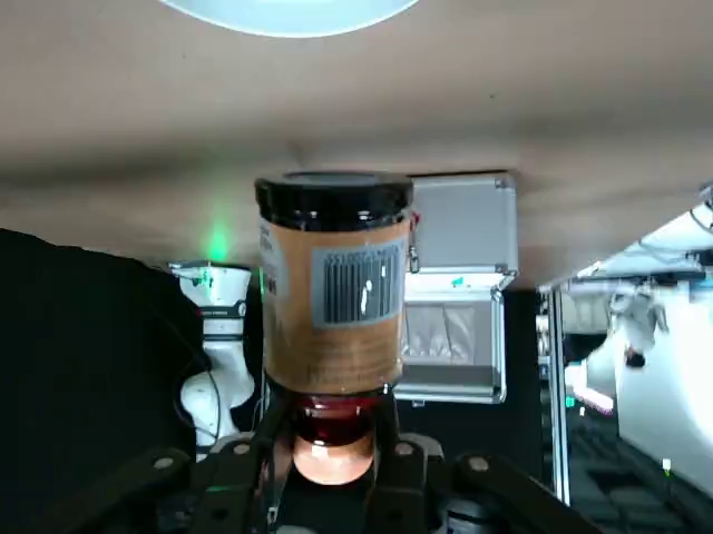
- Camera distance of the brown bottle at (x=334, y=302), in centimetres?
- The camera is 11.0 cm from the brown bottle at (x=334, y=302).
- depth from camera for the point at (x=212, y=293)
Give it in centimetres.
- The point at (x=212, y=293) sits about 118.3 cm away.
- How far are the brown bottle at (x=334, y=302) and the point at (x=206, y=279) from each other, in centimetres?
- Best guess: 114.7 cm.
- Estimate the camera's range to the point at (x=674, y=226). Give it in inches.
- Approximately 28.3 in.
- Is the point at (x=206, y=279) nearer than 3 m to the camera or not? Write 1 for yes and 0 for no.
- 1
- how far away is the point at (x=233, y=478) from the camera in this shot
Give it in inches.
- I'd estimate 3.8 in.
